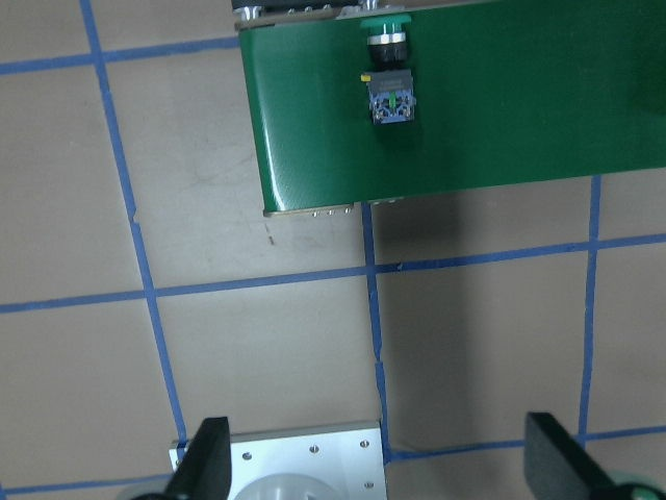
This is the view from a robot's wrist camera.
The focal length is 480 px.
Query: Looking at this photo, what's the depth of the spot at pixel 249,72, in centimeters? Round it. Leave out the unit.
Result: 40
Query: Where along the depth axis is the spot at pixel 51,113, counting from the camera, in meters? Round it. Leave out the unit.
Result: 0.47
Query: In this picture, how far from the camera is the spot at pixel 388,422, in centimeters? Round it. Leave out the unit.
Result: 58
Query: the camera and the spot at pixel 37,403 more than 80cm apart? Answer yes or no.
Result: No
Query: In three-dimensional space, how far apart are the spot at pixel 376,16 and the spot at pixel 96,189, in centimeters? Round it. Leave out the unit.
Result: 32
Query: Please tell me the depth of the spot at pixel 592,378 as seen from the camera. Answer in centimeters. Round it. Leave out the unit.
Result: 56
